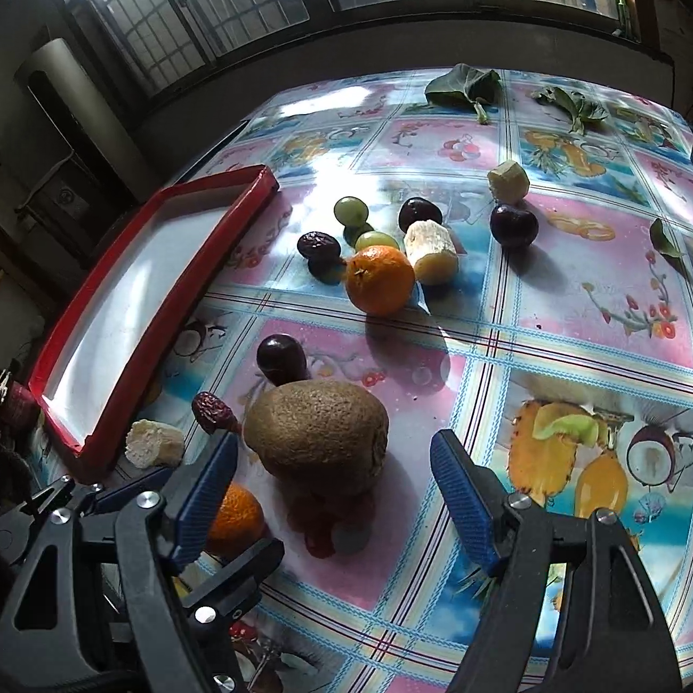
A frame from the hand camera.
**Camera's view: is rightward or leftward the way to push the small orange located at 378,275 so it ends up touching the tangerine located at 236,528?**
leftward

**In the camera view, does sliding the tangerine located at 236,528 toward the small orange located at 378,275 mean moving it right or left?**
right

